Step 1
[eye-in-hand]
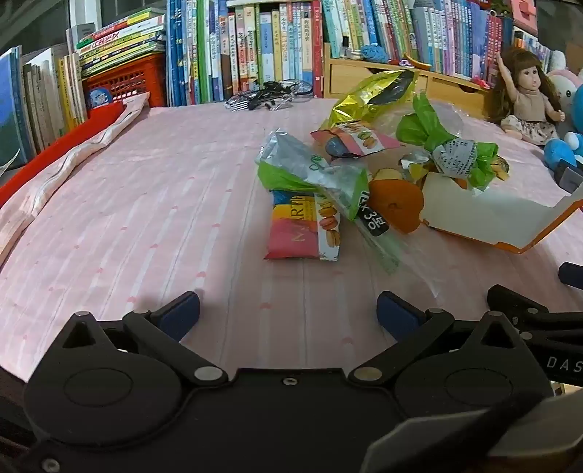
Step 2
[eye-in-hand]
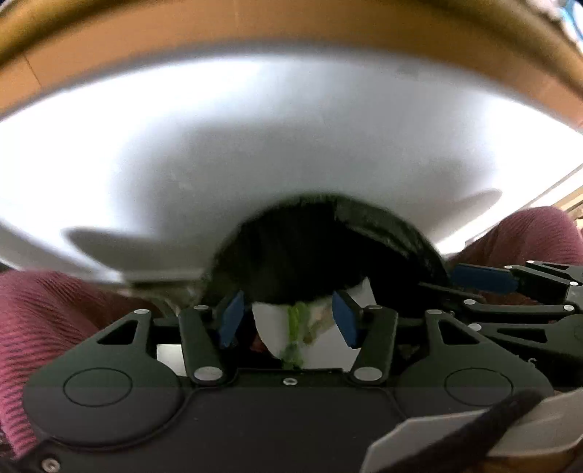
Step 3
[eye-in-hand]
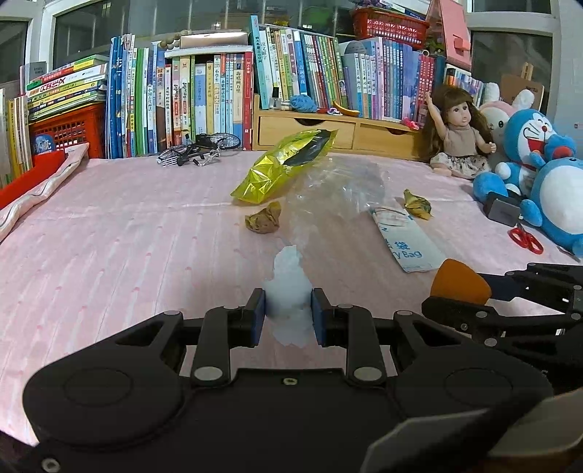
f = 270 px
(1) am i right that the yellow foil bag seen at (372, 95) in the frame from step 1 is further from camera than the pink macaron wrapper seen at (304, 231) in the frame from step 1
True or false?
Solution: true
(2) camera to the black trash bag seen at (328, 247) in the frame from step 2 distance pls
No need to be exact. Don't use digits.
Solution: twenty-nine centimetres
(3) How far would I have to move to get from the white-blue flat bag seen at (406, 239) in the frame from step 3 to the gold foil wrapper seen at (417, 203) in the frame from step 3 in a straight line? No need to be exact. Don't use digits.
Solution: nine centimetres
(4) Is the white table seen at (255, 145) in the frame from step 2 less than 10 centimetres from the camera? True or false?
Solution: false
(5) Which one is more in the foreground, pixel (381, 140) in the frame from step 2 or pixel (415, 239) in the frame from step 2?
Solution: pixel (381, 140) in the frame from step 2
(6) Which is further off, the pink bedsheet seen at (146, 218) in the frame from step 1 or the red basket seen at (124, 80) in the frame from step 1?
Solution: the red basket
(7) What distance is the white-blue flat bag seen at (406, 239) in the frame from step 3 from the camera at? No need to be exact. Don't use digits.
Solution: thirty centimetres
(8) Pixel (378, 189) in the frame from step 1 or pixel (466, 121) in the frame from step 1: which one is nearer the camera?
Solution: pixel (378, 189) in the frame from step 1
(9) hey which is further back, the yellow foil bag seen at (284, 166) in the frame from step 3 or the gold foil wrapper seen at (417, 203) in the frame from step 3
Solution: the gold foil wrapper
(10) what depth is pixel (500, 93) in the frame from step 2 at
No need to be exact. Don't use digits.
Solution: sixteen centimetres
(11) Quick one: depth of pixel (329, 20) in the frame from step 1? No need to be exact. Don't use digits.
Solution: forty-eight centimetres
